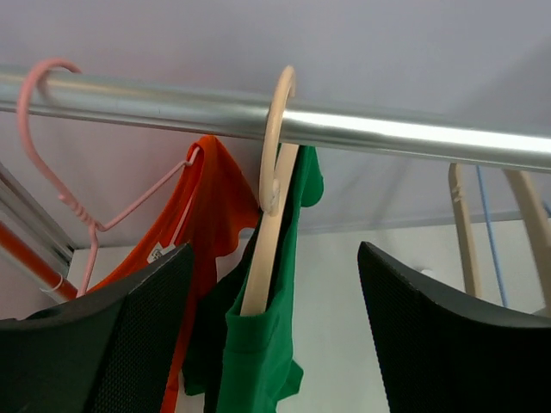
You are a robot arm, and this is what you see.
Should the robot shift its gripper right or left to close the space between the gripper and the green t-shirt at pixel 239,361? Left
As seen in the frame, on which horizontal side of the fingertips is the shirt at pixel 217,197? Left
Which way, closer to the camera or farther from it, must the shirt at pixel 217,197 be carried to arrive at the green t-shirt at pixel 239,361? Closer
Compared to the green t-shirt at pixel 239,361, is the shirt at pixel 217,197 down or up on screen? Up
